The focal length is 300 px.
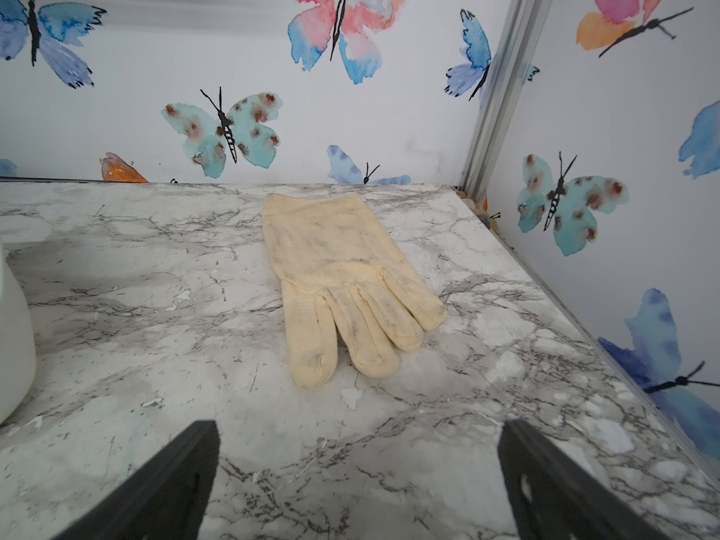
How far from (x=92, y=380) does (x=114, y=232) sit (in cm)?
17.6

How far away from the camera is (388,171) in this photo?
18.61 inches

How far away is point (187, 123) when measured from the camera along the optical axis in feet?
1.294

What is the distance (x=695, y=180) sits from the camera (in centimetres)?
25.1

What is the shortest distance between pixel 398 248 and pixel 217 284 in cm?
19.0

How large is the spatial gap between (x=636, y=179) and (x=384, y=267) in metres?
0.248

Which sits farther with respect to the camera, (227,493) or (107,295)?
(107,295)

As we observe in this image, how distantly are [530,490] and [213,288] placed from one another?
256 millimetres

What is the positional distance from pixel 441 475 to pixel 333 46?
0.430 m

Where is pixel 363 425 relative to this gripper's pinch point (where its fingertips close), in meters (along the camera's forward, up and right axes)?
(0.096, -0.042, 0.004)

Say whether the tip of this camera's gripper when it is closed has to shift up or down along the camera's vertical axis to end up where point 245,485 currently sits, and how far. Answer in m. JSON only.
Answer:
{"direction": "down", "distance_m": 0.058}

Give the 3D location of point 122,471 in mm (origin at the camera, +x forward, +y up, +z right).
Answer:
(160, -101, -128)

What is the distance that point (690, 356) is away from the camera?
257 millimetres

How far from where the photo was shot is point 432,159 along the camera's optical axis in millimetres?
476

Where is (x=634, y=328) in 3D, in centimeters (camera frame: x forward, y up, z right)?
(29.6, -5.2, 26.0)

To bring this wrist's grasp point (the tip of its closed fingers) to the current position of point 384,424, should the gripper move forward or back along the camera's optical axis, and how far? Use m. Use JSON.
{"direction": "forward", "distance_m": 0.099}

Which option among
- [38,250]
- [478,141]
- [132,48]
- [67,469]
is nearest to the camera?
[67,469]

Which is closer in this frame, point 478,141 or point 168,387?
point 168,387

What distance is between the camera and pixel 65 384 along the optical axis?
18.9 cm

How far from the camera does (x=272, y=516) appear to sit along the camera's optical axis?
0.153 meters

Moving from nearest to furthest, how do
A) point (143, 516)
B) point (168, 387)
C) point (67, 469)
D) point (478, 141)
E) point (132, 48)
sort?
point (143, 516)
point (67, 469)
point (168, 387)
point (132, 48)
point (478, 141)

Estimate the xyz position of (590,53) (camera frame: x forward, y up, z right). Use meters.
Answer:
(0.327, 0.215, 0.244)

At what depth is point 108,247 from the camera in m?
0.291

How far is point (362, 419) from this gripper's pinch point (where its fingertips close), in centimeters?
10.7

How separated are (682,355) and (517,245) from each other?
0.207 m

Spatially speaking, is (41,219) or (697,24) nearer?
(697,24)

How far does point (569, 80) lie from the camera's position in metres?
0.351
